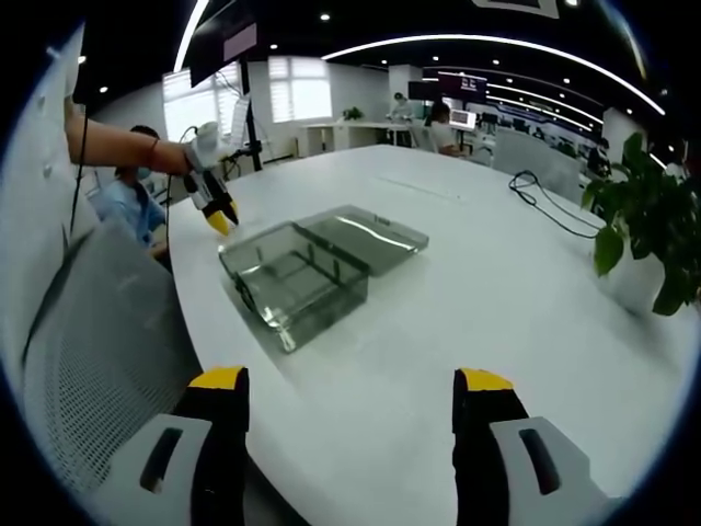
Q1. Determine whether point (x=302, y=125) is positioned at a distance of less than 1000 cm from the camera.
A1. Yes.

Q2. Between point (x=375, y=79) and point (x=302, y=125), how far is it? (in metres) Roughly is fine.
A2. Approximately 2.64 m.

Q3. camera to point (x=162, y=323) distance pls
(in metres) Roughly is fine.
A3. Approximately 0.22 m.

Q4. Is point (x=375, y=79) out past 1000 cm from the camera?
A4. No.

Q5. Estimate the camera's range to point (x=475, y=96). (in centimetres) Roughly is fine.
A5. Approximately 180 cm.

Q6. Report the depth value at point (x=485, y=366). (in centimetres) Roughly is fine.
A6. Approximately 18 cm.

